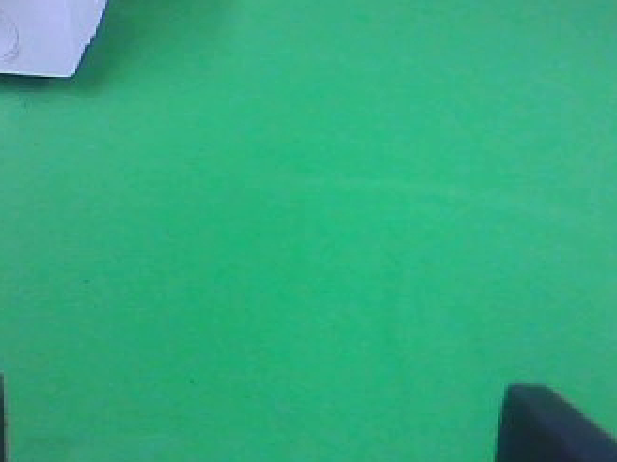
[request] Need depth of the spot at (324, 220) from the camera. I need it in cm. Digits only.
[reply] 48.4
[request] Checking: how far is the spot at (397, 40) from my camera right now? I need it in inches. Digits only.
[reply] 23.1
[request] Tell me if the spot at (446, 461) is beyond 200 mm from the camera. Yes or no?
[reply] yes
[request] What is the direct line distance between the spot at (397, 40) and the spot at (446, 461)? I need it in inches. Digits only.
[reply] 11.2
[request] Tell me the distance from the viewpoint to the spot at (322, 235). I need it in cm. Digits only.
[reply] 47.6
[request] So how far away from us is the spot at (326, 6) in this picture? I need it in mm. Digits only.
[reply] 604
